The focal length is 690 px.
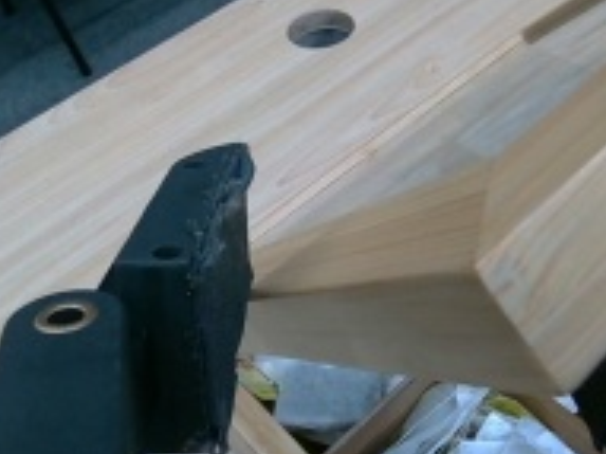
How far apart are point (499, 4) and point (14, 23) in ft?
5.698

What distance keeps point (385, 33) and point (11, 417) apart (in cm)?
46.2

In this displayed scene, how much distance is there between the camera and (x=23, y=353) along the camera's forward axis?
70 millimetres

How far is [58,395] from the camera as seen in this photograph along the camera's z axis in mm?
64

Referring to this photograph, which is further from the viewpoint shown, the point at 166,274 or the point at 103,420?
the point at 166,274

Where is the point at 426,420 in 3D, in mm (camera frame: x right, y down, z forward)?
(42, 65, 230)

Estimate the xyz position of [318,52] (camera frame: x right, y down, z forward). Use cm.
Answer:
(1.2, -12.3, 48.5)

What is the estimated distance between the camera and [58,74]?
1719mm

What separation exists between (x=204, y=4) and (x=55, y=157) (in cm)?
147.2

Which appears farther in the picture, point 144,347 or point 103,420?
point 144,347

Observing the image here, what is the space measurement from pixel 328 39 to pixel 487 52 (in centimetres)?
11.3

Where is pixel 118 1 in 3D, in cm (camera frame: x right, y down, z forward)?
(-49.6, -61.1, 188.7)

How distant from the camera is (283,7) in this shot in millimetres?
529

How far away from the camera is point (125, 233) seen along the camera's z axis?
0.400 m

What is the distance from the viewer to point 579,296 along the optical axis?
6.5 centimetres

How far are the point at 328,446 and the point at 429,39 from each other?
1.053ft

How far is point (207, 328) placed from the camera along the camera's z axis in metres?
0.087

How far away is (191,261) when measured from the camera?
0.083 meters

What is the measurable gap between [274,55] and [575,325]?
44.7 cm

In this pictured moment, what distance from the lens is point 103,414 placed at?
62 millimetres
